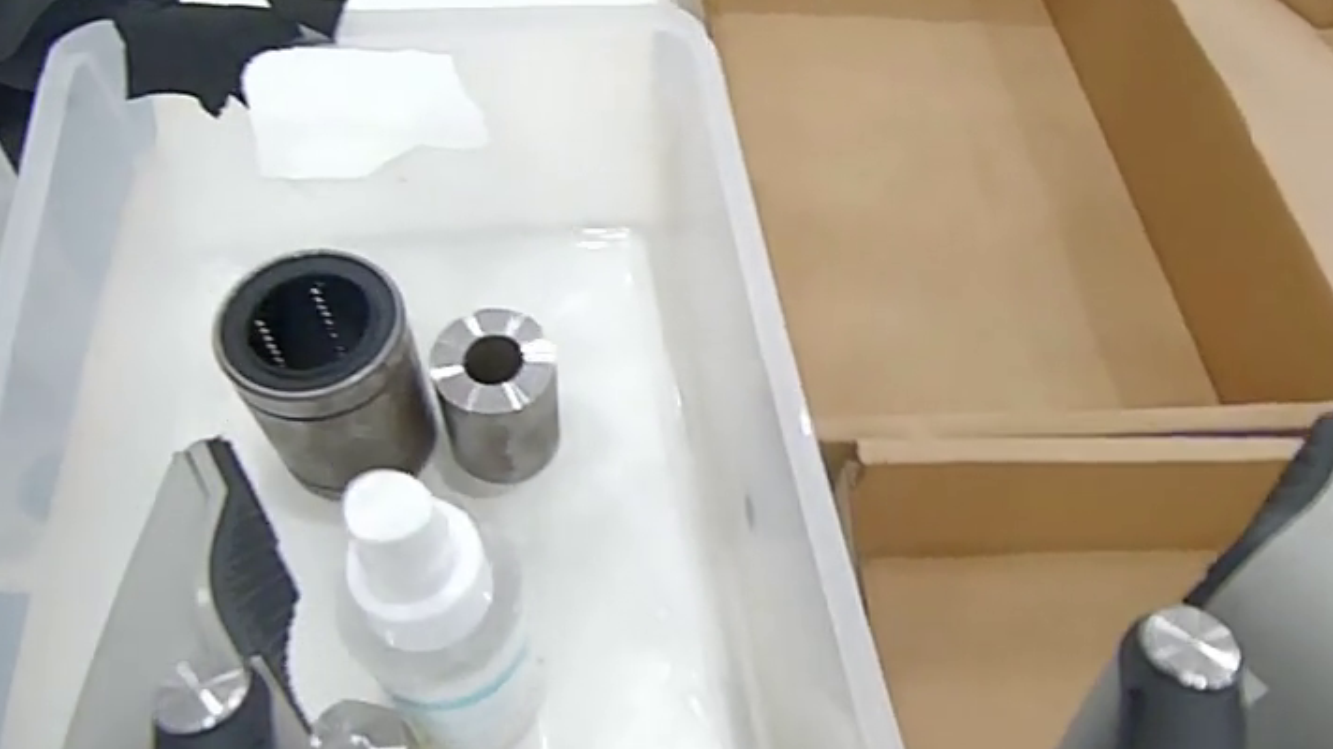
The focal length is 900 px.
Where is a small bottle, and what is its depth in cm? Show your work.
Location: (439, 622)
Opposite edges: (358, 632), (518, 592)
Span in pixels = √((518 − 358)² + (632 − 592)²) = 165 px
Actual span ≈ 3.7 cm
Distance from the camera = focal length × actual span / span in pixels = 900 × 3.7 / 165 = 20.2 cm
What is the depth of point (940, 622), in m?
0.303
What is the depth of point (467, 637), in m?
0.213
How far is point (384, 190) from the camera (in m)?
0.336
